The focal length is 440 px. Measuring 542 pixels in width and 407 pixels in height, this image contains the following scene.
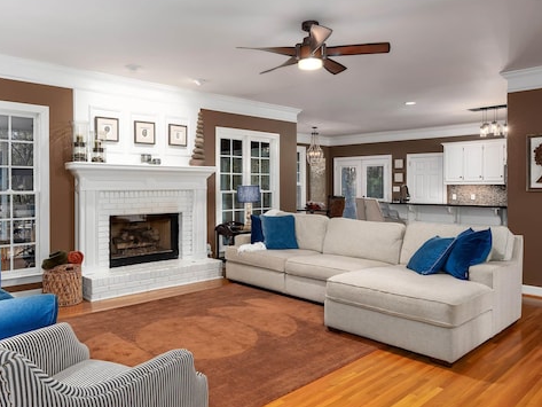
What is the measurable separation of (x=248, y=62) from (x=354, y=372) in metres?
3.32

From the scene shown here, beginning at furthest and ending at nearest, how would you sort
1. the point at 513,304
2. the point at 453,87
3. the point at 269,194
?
1. the point at 269,194
2. the point at 453,87
3. the point at 513,304

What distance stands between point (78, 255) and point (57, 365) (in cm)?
307

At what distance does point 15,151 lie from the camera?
477 cm

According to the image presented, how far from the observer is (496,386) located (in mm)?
2866

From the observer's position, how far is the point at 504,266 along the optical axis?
12.3 ft

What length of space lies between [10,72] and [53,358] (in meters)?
3.88

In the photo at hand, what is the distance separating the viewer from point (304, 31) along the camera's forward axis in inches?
151

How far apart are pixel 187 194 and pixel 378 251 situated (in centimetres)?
285

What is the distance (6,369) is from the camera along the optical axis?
1058mm

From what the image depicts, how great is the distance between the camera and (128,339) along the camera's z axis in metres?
3.59

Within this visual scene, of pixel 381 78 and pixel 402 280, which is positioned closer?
pixel 402 280

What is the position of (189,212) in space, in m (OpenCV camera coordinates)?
(-1.17, 0.13, 6.22)

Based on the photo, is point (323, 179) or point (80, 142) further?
point (323, 179)

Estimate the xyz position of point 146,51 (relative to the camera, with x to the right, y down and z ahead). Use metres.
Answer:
(-1.27, -1.54, 4.39)

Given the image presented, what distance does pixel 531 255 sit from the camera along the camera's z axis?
540cm

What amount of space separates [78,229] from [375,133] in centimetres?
773

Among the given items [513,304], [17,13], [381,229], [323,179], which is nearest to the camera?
[17,13]

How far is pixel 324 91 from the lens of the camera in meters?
6.26

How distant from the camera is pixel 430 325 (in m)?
3.21

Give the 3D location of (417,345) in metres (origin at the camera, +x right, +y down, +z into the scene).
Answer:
(1.09, 1.06, 3.29)

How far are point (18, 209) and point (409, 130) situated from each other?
8315 mm

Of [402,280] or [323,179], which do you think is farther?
[323,179]
